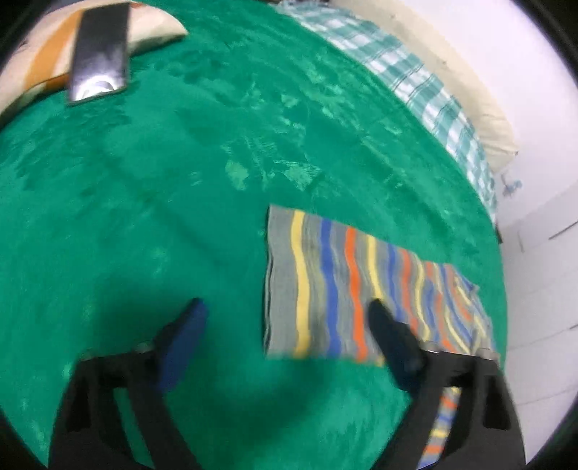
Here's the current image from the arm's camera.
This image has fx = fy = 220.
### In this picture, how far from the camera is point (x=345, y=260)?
7.1 inches

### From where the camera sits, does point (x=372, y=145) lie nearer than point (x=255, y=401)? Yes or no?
No

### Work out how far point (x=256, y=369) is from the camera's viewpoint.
4.7 inches

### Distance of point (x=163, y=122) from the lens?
5.7 inches

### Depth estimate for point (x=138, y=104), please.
5.4 inches

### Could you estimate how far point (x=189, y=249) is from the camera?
5.0 inches

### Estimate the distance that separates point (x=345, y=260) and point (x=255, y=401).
5.1 inches

